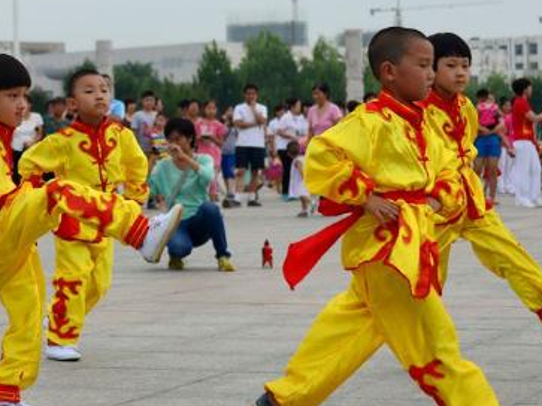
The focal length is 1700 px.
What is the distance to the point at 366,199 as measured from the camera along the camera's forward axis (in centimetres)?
611

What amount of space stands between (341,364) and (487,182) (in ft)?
55.7

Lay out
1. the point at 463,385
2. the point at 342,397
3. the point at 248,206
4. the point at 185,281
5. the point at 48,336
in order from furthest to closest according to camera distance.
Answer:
the point at 248,206 → the point at 185,281 → the point at 48,336 → the point at 342,397 → the point at 463,385

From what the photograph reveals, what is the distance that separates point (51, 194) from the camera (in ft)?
22.1

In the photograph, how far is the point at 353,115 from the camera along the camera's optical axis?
248 inches

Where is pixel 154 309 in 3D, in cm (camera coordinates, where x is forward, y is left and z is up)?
(1105, 76, -69)

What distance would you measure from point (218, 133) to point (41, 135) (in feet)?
11.3

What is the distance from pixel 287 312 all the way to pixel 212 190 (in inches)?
434

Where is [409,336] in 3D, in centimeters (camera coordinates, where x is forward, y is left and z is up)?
(612, -50, -48)

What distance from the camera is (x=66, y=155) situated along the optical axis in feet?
30.8

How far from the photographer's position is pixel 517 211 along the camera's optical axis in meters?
22.5

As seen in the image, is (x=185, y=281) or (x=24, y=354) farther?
(x=185, y=281)

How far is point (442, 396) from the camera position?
6.07 meters

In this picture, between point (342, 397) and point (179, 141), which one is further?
point (179, 141)

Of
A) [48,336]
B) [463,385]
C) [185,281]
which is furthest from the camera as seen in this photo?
[185,281]

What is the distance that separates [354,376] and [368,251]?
187cm

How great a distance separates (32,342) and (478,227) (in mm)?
2306

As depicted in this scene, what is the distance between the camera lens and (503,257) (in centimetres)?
809

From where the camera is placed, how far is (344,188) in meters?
6.10

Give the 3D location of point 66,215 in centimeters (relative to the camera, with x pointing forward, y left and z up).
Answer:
(697, 84, -5)

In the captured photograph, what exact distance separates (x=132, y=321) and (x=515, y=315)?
232 centimetres

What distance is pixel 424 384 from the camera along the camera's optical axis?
611cm

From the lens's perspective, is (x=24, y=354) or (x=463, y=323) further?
(x=463, y=323)
